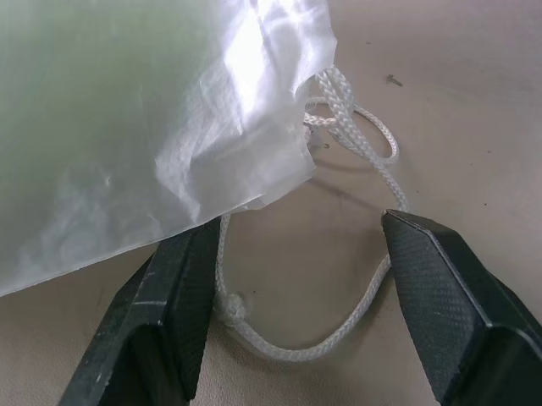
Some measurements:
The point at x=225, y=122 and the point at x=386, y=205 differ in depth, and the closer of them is the point at x=225, y=122.
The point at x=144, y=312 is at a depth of 0.06m.
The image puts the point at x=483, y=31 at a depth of 0.17m.
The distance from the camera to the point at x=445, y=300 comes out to 0.07m.
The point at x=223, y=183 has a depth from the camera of 0.08m.
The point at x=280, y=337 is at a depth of 0.09m.
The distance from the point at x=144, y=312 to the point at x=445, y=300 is 0.06m.
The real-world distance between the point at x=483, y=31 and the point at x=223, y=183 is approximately 0.17m.
